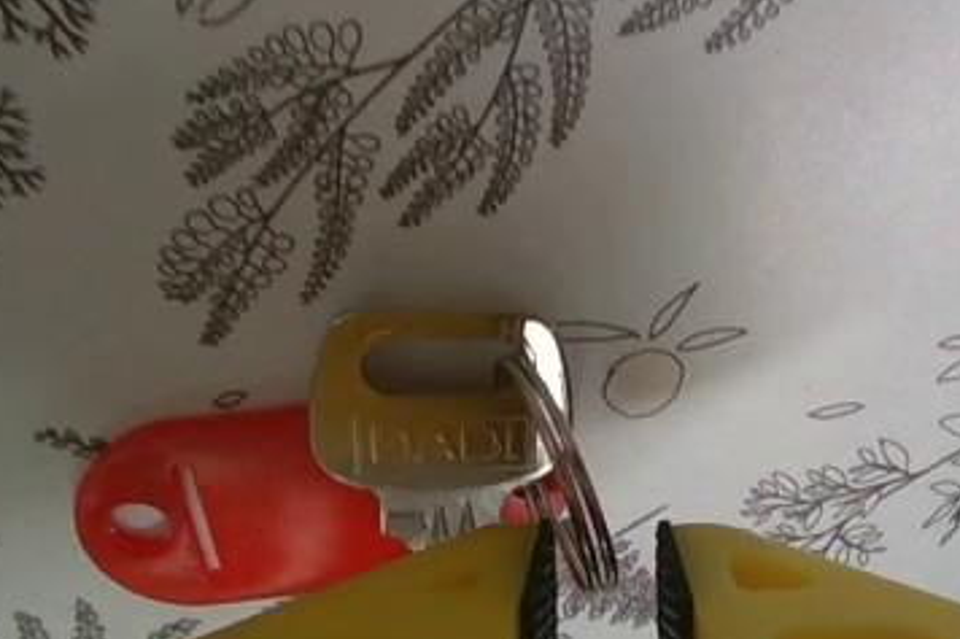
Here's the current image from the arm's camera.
[request] would the red-tagged key near column 211, row 508 be more than 1.8 centimeters across
Answer yes or no.
[reply] yes
[request] Say how far the red-tagged key near column 211, row 508 is from the silver key near column 443, row 454. Measure in centimeters.
[reply] 2.5 centimeters or so.
[request] Where along the depth axis is the red-tagged key near column 211, row 508, counting from the camera, in centimeters?
[reply] Looks like 10.5 centimeters.
